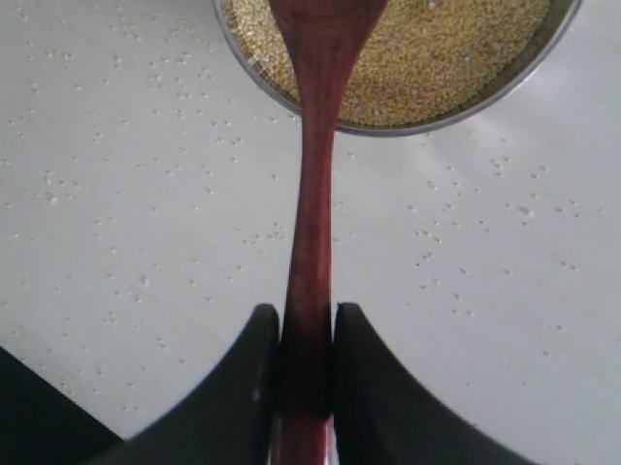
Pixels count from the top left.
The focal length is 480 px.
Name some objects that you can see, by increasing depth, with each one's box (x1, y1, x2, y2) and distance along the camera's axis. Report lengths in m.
metal bowl: [212, 0, 582, 137]; 0.168 m
yellow grain: [223, 0, 550, 127]; 0.193 m

